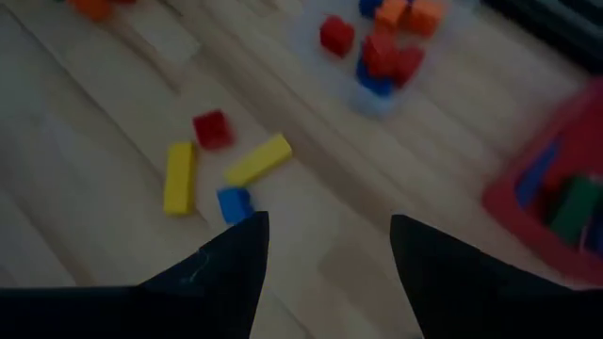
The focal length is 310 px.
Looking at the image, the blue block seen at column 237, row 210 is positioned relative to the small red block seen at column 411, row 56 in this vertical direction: down.
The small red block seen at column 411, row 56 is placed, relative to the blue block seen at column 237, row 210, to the right in this shot.
